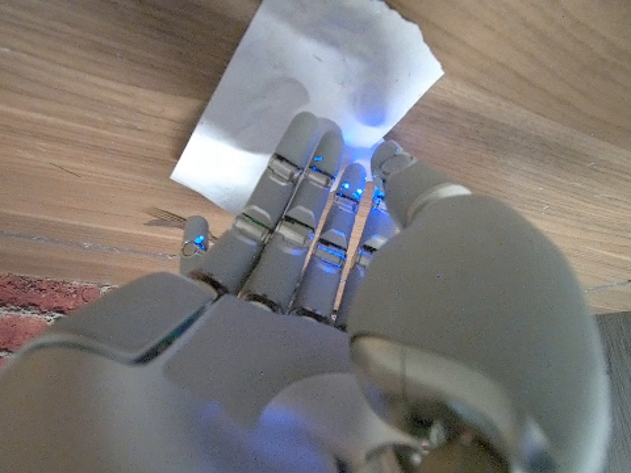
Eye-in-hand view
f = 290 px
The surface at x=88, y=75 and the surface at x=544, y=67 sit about 8.4in from each other.
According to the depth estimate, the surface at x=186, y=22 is 4.9in from the camera.
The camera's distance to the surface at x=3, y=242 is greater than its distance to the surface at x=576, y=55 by 11.5in.
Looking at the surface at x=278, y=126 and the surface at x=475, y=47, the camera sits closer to the surface at x=475, y=47.
